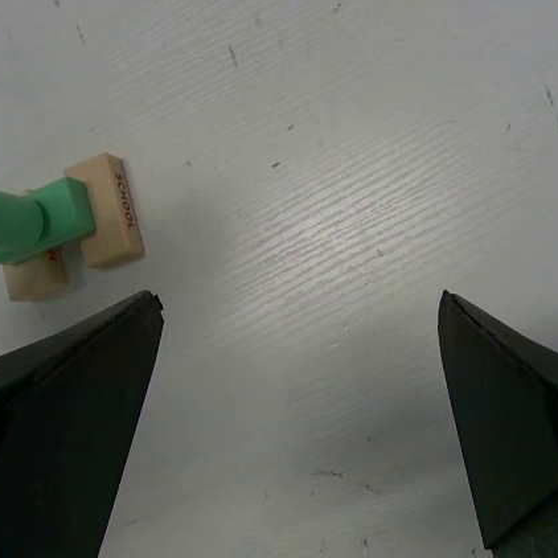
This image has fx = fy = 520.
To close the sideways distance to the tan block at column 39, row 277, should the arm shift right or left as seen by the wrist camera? left
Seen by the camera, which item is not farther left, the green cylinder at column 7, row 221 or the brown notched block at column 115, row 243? the brown notched block
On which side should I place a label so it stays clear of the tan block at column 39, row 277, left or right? right
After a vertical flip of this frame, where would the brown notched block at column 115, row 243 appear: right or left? left
